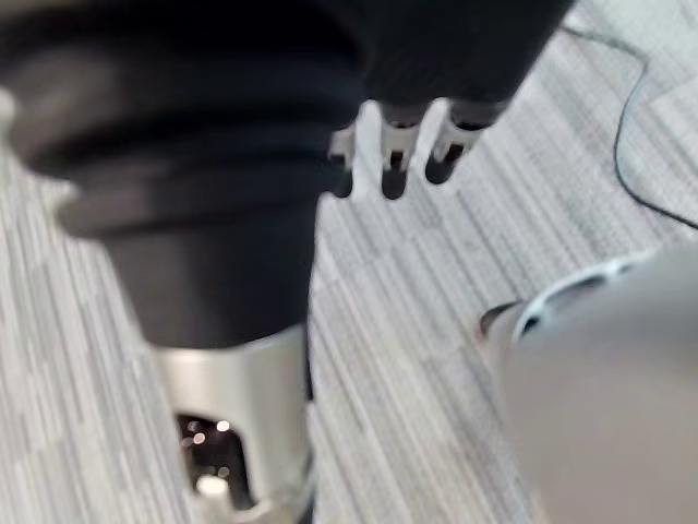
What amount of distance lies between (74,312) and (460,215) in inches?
43.51

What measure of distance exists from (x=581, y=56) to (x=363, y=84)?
703 mm

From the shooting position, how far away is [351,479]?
616mm

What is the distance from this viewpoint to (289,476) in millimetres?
84

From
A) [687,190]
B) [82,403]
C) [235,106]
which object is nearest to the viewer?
[235,106]

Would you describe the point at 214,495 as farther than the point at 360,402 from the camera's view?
No

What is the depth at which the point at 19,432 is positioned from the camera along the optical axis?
1.031 metres

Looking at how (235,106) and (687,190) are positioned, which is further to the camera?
(687,190)

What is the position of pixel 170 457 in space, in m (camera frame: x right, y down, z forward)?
(-0.400, 0.434, 0.773)

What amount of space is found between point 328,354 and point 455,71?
2.071 feet

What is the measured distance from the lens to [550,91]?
21.69 inches

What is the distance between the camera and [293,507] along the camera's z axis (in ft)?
0.300

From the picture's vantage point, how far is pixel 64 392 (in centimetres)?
95.8

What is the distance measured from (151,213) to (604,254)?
0.628 meters

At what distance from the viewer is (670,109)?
0.482 metres

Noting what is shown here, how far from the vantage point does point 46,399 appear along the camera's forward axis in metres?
0.990

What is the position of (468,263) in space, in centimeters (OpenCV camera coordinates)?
(22.4, -1.8, 57.4)

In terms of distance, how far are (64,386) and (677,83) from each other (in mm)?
1538

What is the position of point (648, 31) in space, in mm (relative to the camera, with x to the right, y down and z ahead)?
(488, -384, 501)

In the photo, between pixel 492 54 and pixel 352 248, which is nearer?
pixel 492 54

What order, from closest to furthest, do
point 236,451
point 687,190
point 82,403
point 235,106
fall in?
point 235,106, point 236,451, point 687,190, point 82,403

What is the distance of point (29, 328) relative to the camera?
3.499 feet

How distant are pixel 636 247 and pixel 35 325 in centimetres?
155.5
